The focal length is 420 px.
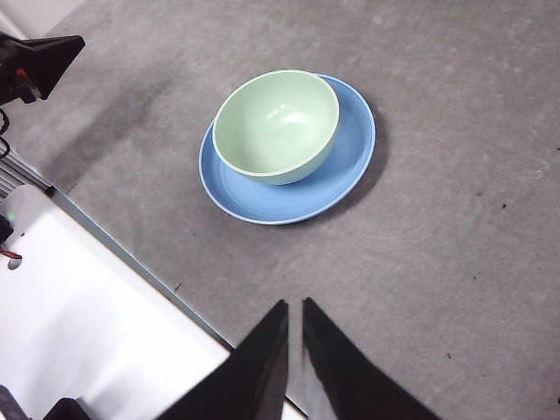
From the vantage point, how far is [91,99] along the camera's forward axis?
2.015 feet

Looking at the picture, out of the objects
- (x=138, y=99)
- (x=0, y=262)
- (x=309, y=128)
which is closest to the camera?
(x=309, y=128)

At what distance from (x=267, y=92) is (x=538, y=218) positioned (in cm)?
29.9

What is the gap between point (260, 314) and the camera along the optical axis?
39.6 cm

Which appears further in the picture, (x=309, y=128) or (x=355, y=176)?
(x=309, y=128)

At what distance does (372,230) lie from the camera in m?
0.403

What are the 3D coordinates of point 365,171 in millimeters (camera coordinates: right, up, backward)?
(90, 41, -437)

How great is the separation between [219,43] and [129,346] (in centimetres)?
41.8

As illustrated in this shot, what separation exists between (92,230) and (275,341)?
464 mm

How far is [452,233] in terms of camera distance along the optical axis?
382 mm

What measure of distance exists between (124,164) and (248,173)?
20.6cm

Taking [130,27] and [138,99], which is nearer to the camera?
[138,99]

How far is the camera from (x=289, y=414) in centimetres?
34.9

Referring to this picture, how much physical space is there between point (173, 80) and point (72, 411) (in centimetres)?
41.6

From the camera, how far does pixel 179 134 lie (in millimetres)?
536

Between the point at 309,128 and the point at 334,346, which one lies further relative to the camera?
the point at 309,128

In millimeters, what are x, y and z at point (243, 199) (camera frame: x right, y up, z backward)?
(-39, 12, -456)

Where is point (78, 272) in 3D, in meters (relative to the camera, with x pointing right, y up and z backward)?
(-0.223, -0.069, -0.472)

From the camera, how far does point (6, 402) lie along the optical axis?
1.156ft

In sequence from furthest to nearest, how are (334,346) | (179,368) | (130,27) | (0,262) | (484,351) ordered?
1. (130,27)
2. (0,262)
3. (179,368)
4. (484,351)
5. (334,346)

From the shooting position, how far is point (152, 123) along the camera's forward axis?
21.98 inches

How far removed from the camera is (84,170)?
54.9 cm

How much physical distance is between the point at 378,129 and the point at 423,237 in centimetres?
13.8
